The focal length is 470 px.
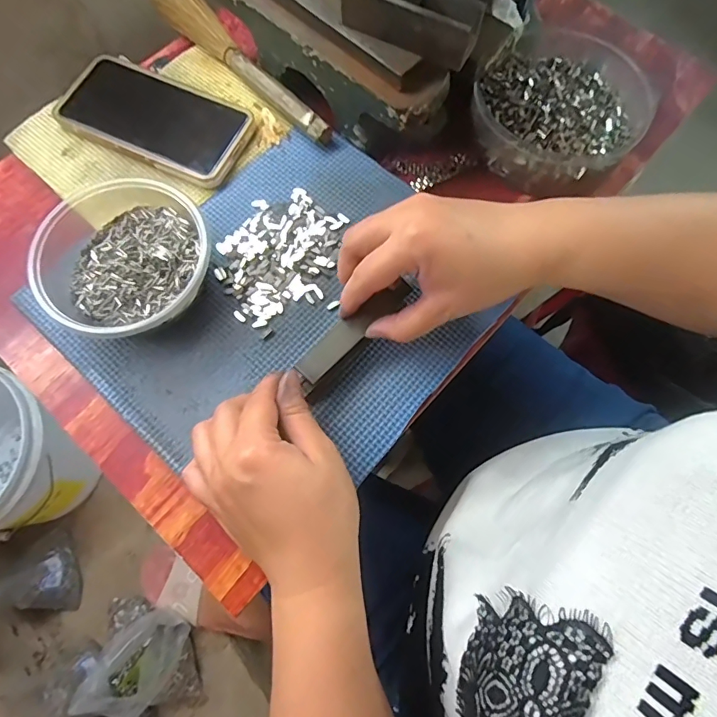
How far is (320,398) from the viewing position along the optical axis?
1.054 ft

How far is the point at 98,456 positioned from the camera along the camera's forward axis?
31.9 cm

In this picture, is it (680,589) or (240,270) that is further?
(240,270)

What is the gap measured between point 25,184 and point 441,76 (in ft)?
1.14

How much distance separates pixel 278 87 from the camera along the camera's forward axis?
0.39 metres

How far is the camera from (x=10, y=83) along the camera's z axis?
512 millimetres

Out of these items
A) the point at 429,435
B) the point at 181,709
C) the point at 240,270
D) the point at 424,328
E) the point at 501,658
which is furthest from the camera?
the point at 181,709

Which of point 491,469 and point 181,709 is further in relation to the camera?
point 181,709

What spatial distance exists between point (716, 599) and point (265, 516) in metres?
0.19

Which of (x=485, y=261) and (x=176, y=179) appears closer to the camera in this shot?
(x=485, y=261)

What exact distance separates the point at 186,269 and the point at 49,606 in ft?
2.79

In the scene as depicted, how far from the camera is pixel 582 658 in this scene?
17.4 centimetres

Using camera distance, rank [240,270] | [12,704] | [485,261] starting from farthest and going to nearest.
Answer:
1. [12,704]
2. [240,270]
3. [485,261]

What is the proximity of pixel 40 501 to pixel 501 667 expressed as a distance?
36.53 inches

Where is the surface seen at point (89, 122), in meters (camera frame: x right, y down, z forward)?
(-0.220, -0.194, 0.384)

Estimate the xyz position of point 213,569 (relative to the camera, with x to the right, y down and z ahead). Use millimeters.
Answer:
(-92, 135, 300)

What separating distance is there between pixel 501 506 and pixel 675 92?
40.0 cm

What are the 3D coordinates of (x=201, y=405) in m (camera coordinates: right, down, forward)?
(-0.109, 0.032, 0.325)

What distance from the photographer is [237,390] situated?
32.6 cm

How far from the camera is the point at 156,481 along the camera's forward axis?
12.44 inches

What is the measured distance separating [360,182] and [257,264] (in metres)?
0.11

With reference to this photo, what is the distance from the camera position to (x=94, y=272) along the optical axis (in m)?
0.33

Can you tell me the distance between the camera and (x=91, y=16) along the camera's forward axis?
514 mm
